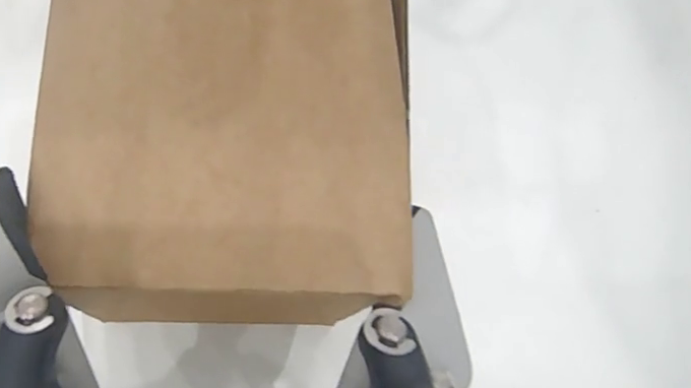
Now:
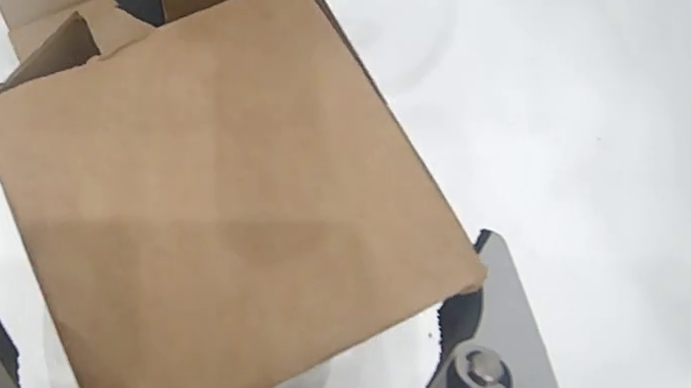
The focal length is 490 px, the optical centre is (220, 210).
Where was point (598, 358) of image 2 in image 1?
out of view
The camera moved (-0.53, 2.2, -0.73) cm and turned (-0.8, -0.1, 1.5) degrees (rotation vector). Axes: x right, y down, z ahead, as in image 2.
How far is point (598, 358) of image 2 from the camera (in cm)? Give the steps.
Match in image 1: out of view, so can't triangulate
Depth ≈ 16.4 cm
